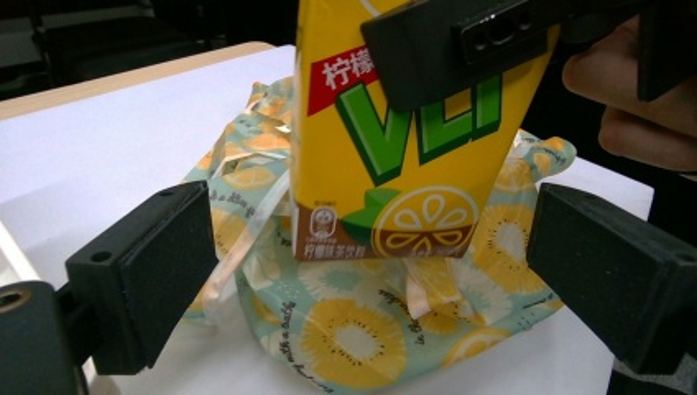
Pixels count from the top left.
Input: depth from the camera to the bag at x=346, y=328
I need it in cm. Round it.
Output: 16 centimetres
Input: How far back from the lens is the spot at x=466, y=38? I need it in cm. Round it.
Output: 8 centimetres
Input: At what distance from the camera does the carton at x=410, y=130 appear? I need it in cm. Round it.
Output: 10 centimetres
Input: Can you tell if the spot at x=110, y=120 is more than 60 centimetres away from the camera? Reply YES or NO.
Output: NO
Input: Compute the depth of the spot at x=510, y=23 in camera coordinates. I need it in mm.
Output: 80 millimetres
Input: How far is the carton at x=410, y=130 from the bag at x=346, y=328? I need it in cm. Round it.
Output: 10 centimetres
